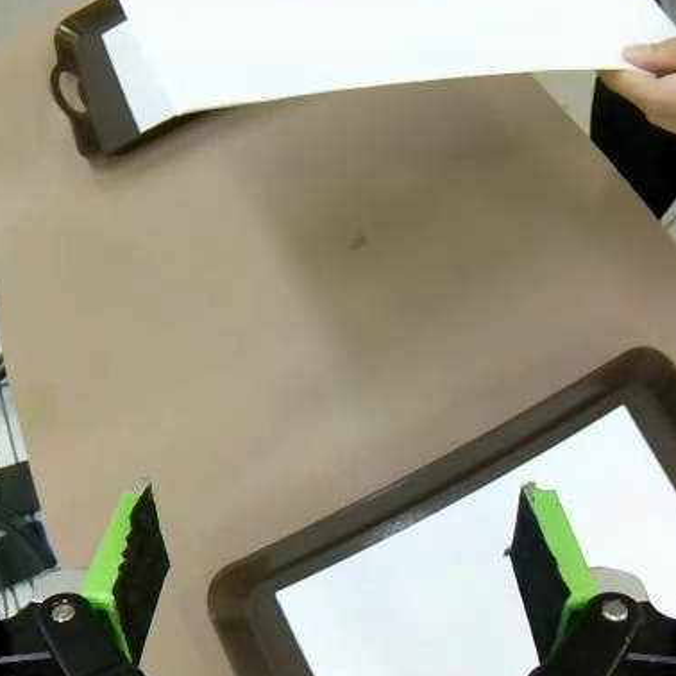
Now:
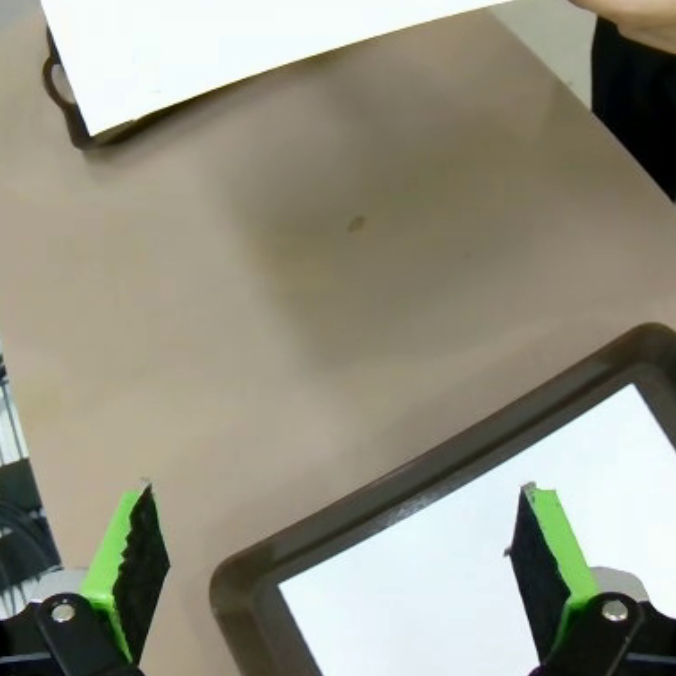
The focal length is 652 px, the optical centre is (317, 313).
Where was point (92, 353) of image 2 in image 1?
[94, 360]
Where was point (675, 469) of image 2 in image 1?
[663, 488]
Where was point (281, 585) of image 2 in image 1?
[278, 593]
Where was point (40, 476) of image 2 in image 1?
[38, 479]
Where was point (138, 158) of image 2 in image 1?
[144, 168]
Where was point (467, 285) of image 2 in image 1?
[466, 305]
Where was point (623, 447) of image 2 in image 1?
[614, 466]
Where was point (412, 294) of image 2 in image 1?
[412, 312]
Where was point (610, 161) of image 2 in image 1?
[608, 189]
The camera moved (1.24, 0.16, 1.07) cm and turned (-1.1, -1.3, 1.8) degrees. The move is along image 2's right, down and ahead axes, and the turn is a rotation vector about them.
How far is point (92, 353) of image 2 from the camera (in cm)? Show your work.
Match in image 1: (94, 360)
Lens distortion: too large to triangulate
Estimated depth ≈ 50.9 cm
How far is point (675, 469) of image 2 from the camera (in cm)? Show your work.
Match in image 1: (663, 488)
Lens distortion: too large to triangulate
Estimated depth ≈ 36.0 cm
